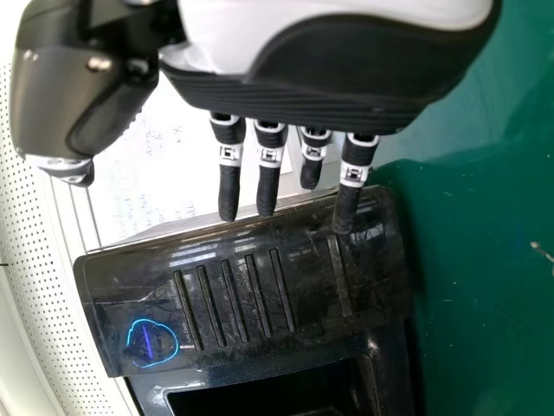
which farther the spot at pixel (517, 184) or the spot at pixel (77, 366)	The spot at pixel (77, 366).
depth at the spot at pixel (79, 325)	0.510 m.
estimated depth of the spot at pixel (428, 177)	0.199 m.
